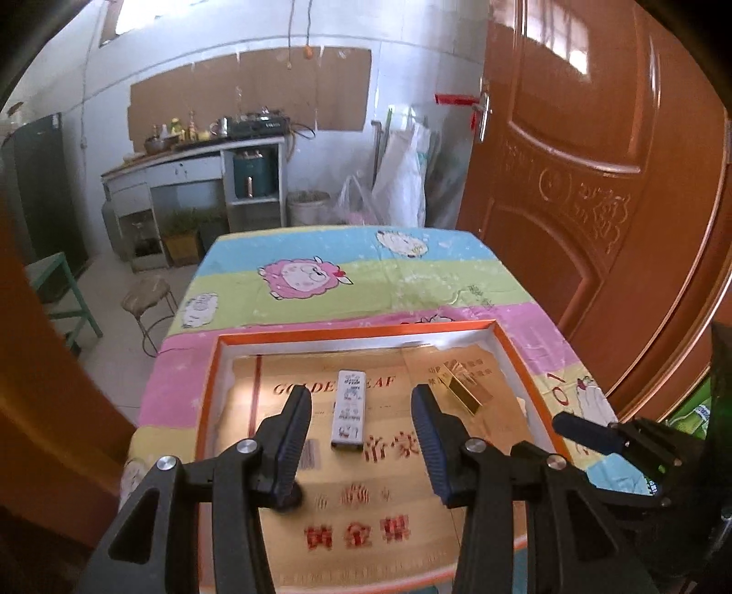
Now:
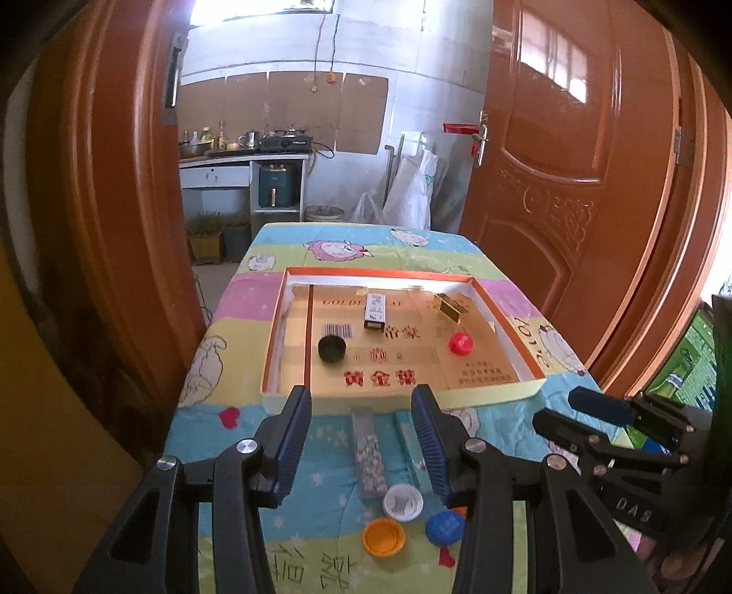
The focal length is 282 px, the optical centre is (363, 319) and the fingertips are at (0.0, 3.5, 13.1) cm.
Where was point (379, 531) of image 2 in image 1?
out of view
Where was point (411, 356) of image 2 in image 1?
[405, 491]
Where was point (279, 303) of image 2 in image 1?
[207, 401]
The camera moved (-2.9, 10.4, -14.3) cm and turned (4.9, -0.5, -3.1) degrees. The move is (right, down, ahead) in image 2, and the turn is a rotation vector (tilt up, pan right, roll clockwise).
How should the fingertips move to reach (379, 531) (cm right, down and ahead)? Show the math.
Same point in image 1: out of view, so can't triangulate
Estimated depth ≈ 15.8 cm
Right of the camera ≈ 1.2 cm
Down from the camera ≈ 15.1 cm
Offset = (right, down, depth) - fingertips = (1.2, 15.1, 15.8) - (0.0, 3.5, 13.1) = (1.2, 11.6, 2.7) cm
Would closing now pinch that exact spot? no
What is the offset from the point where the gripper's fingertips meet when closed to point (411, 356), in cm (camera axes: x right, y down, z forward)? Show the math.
Same point in image 1: (405, 491)
Lens distortion: too large to triangulate
Estimated depth ≈ 31.3 cm
Right of the camera ≈ 5.5 cm
Down from the camera ≈ 4.2 cm
Offset = (right, down, depth) - fingertips = (5.5, 4.2, 31.3) - (0.0, 3.5, 13.1) = (5.5, 0.7, 18.2) cm
Would closing now pinch that exact spot? no
